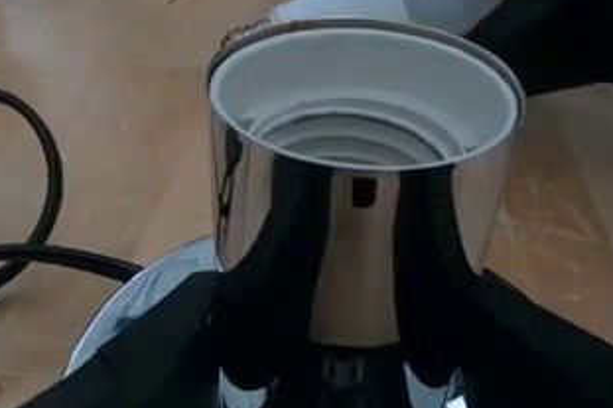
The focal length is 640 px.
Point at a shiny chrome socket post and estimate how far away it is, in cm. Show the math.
Location: (367, 109)
Opposite edges: (217, 253), (483, 253)
Size in the image = 483 - 217 = 266 px
Real size ~ 3.4 cm
Depth = focal length * real size / size in the image = 640 * 3.4 / 266 = 8.2 cm
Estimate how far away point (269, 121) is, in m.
0.08
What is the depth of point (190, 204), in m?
0.18
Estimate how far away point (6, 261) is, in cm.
14.5
